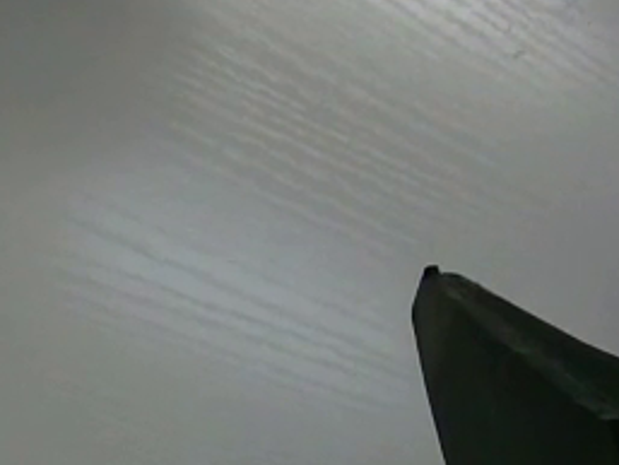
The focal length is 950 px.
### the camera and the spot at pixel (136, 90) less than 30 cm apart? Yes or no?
yes

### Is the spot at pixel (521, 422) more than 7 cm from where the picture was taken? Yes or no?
yes

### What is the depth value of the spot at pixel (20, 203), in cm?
I'd say 22.9 cm.

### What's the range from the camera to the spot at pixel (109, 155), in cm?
Looks like 22.9 cm.

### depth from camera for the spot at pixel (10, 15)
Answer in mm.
Roughly 205 mm from the viewpoint.

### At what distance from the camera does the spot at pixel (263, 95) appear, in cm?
I'd say 23.2 cm.

